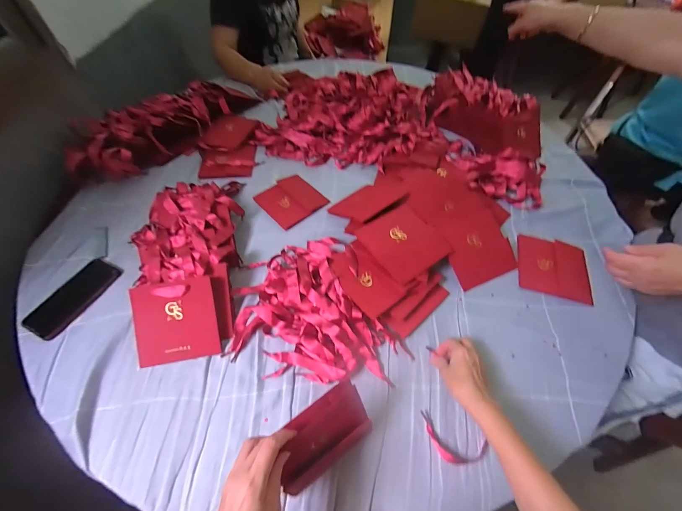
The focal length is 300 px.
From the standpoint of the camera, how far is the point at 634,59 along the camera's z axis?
1.873 ft

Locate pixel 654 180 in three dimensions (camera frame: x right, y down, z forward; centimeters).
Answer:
(118.5, -28.5, 112.1)

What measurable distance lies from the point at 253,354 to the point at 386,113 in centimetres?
68.6

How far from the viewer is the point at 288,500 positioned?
411 millimetres

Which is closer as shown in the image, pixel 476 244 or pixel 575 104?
pixel 476 244

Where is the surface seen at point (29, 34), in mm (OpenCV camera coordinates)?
(-704, -501, 673)

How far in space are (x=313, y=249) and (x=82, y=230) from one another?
0.525m

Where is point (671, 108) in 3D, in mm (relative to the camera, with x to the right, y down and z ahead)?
(1136, -505, 1019)

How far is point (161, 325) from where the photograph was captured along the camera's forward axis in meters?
0.516

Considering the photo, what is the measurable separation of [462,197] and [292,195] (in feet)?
1.300

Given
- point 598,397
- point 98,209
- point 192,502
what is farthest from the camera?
point 98,209

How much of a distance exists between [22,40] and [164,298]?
0.703 metres

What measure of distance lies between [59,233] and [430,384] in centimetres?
84.3

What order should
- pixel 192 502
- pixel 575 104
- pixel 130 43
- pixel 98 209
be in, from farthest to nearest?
pixel 575 104, pixel 130 43, pixel 98 209, pixel 192 502

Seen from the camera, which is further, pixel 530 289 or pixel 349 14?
pixel 349 14

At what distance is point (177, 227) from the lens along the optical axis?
604mm

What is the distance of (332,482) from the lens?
42.5 cm

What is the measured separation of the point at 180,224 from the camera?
0.602 meters

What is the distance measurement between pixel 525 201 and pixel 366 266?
0.454 m

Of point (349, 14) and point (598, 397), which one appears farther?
point (349, 14)

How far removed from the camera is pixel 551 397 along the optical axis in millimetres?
485

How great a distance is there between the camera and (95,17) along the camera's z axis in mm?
808

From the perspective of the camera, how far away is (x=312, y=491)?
1.378ft
